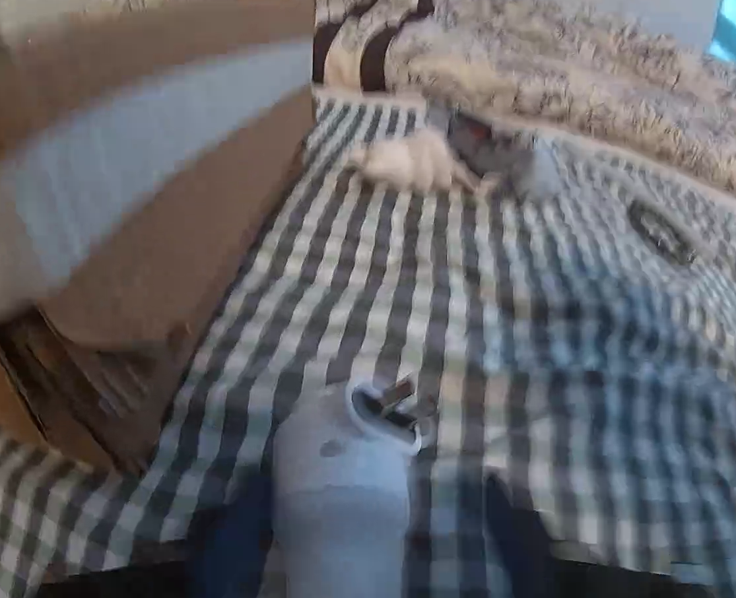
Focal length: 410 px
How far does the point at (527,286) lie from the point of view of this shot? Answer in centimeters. ~21 centimeters
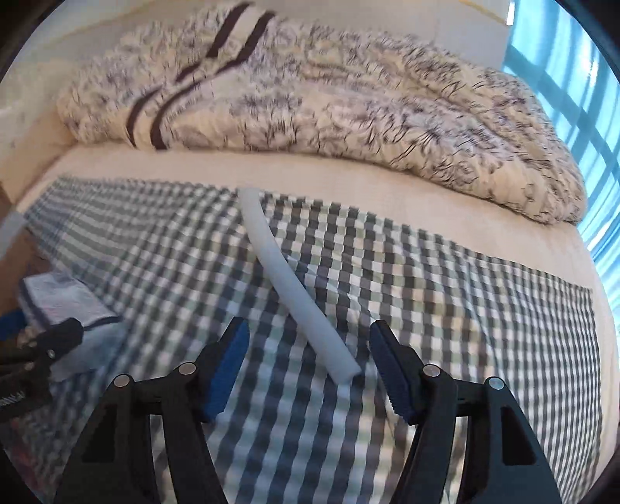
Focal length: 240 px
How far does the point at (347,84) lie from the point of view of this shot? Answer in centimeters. ~35 centimeters
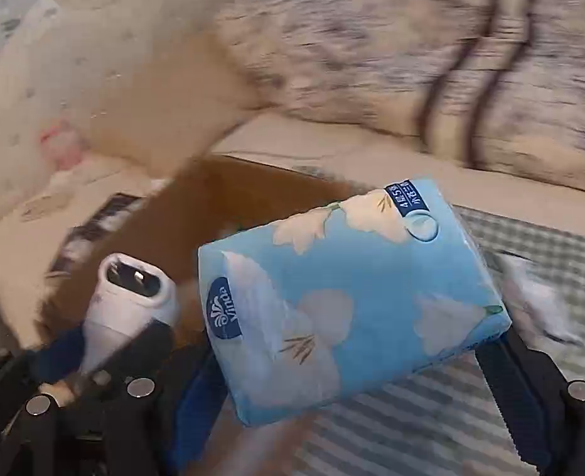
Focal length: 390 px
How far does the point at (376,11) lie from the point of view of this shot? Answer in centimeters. ~73 centimeters
